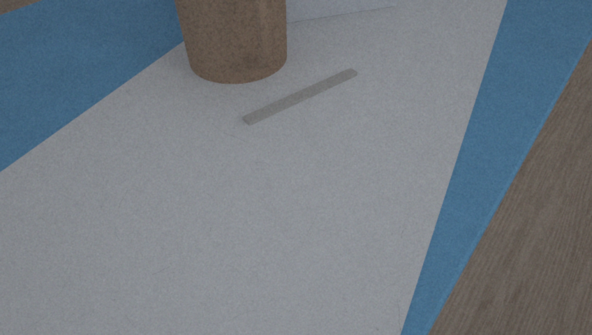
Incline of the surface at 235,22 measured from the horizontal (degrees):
89°
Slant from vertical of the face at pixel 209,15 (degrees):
1°
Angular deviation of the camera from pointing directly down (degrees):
46°
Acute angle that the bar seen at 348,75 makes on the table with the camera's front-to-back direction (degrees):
54°
